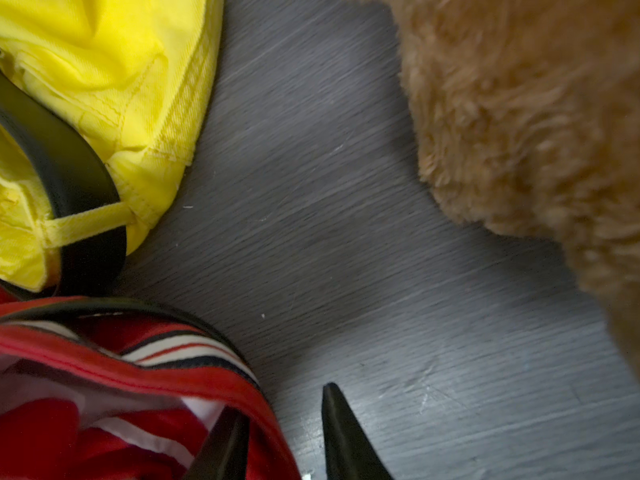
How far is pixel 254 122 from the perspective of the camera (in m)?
0.159

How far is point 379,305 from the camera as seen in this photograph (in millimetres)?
145

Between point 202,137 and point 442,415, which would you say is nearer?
point 442,415

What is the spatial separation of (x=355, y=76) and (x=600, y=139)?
0.371 feet

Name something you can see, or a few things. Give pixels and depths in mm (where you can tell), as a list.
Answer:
- belt (91, 184): 128 mm
- waistband (211, 374)

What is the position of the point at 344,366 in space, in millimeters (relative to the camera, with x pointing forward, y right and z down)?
(147, 12, 64)

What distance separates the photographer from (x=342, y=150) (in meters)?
0.150

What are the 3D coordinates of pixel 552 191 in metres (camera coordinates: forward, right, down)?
(0.075, 0.058, -0.011)

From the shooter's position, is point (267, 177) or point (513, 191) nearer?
point (513, 191)

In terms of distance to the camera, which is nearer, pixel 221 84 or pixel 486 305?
pixel 486 305

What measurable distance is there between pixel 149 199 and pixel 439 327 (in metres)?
0.172

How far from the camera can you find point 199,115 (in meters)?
0.153

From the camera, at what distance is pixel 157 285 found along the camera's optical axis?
0.548 ft

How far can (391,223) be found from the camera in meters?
0.145

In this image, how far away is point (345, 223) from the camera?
5.86 inches

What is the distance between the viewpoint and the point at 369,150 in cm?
14.8

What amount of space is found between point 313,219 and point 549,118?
0.332 feet

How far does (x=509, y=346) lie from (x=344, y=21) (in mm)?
176
